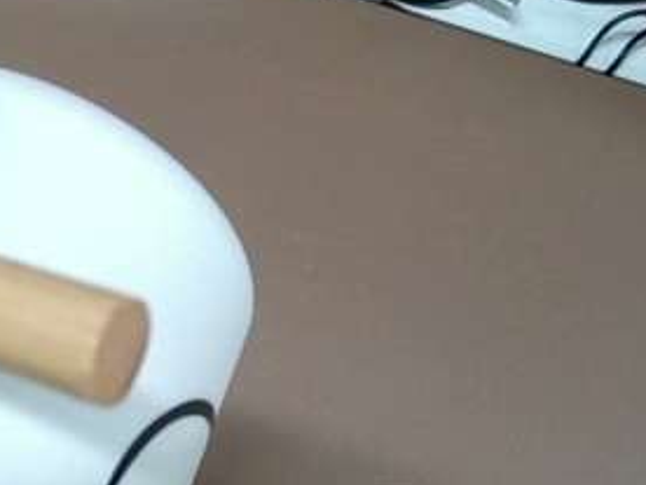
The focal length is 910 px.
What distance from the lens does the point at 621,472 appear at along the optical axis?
1.426 feet

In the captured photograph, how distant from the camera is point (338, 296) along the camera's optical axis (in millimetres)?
432

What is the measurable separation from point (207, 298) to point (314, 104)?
1.067 ft

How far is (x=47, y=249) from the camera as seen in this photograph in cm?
12.2

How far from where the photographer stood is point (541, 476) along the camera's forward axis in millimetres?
426

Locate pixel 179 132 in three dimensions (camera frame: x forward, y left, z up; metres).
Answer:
(0.439, 0.071, 0.054)

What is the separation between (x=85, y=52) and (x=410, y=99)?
0.166 m

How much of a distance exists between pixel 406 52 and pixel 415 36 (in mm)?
11

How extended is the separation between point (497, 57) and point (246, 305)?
1.176ft

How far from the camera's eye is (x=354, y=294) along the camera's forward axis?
1.422 feet

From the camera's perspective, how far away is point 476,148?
46.8 centimetres

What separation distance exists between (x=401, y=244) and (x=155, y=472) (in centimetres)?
32.1

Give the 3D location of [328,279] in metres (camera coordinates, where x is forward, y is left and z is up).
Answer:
(0.433, -0.002, -0.017)

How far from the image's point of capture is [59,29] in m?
0.442

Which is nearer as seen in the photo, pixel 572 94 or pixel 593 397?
pixel 593 397

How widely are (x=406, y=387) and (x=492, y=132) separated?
13.8cm

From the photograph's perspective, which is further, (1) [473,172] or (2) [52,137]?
(1) [473,172]

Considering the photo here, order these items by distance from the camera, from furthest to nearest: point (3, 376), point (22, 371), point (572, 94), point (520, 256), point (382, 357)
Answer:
point (572, 94)
point (520, 256)
point (382, 357)
point (3, 376)
point (22, 371)

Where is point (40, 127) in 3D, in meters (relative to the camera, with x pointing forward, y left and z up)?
(0.128, 0.041, 0.017)

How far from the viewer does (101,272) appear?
0.126 m

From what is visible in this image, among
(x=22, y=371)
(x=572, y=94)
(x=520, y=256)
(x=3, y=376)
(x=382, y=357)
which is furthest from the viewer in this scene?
(x=572, y=94)

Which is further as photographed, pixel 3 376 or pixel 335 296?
pixel 335 296

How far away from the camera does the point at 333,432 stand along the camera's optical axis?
1.354ft
